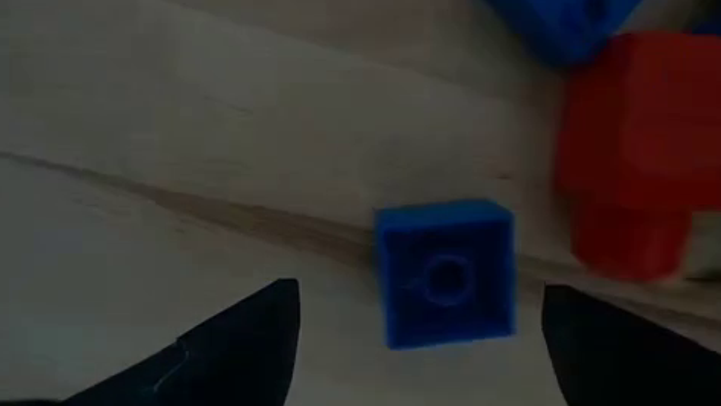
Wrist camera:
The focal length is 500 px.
Q: fingers to the red brick near (657, 136) how far
A: 4.9 inches
B: 0.6 inches
C: 2.5 inches
D: 1.3 inches
A: C
Q: distance gripper fingertips→the small blue block near (447, 272), in inches?
A: 0.7 inches
